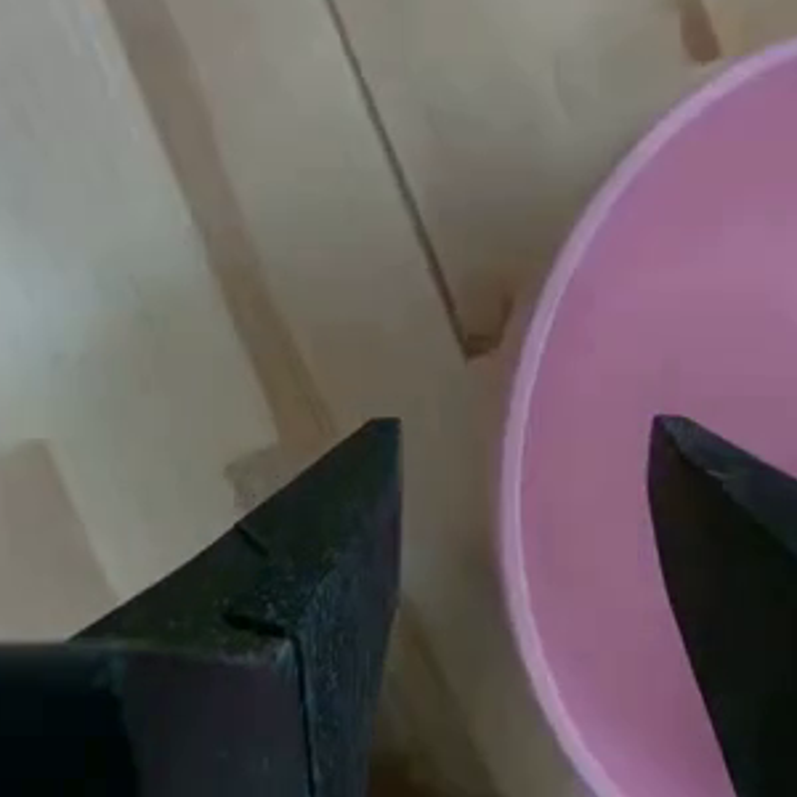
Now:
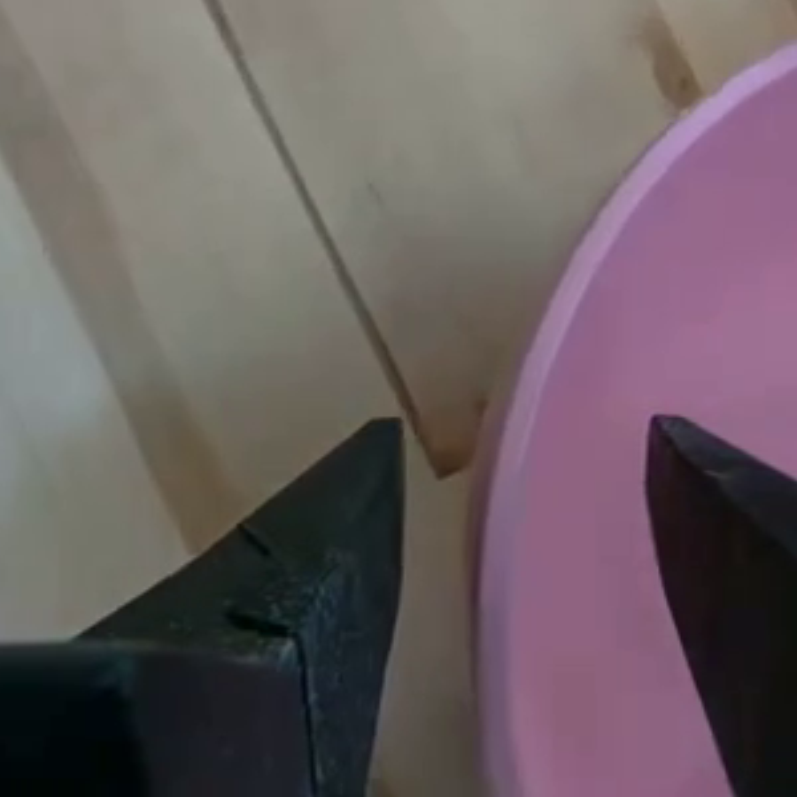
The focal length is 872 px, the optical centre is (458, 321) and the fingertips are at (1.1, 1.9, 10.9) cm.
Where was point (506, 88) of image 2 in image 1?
[550, 37]
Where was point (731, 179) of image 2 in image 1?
[733, 144]
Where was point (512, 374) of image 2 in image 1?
[532, 301]
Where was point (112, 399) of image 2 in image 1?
[206, 265]
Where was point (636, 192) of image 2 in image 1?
[645, 154]
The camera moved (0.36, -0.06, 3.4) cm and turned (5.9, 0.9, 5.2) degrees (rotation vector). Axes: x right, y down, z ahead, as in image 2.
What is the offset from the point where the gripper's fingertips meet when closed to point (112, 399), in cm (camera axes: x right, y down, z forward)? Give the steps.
In image 1: (206, 265)
Lens distortion: small
Without the rotation = (206, 265) rotated by (-5.9, -0.9, -5.2) degrees = (191, 379)
Parallax in x = 191 - 112 = 79 px
Pixels from centre = 191 - 458 = -267 px
Depth = (focal length × move right - pixels from centre × move ahead) / parallax = (872 × 0.36 - (-267) × 3.4) / 79 = (313.92 - (-907.8)) / 79 = 1221.72 / 79 = 15.5 cm
Right of the camera = (x - centre x) × depth / focal length = (112 - 458) × 15.5 / 872 = -6.2 cm
Down from the camera = (y - centre y) × depth / focal length = (399 - 321) × 15.5 / 872 = 1.4 cm
From the fingertips = (right, down, depth) - fingertips = (-6.2, 1.4, 15.5) - (1.1, 1.9, 10.9) = (-7.3, -0.5, 4.6) cm
Between the fingers? no
